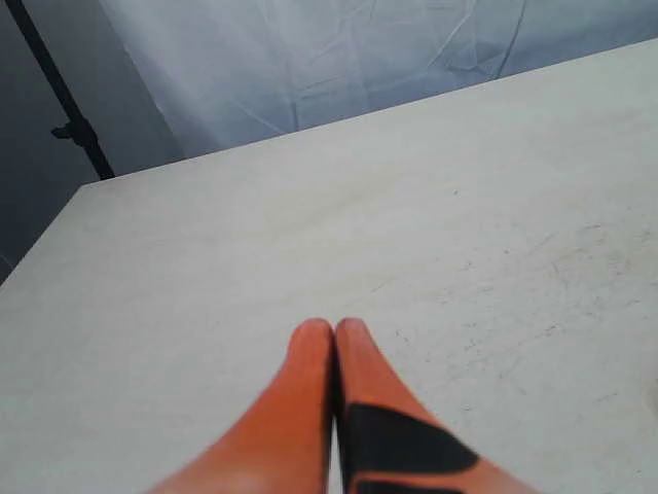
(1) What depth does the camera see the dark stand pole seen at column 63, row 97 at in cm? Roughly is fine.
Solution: 72 centimeters
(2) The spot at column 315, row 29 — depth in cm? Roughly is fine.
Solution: 66 centimeters
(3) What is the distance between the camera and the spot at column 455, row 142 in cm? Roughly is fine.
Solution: 54 centimeters
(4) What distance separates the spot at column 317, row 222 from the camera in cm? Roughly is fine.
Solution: 49 centimeters
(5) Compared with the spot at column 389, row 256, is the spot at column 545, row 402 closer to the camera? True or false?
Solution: True
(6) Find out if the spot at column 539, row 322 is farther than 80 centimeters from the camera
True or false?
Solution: False
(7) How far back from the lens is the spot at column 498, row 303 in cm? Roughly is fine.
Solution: 34 centimeters
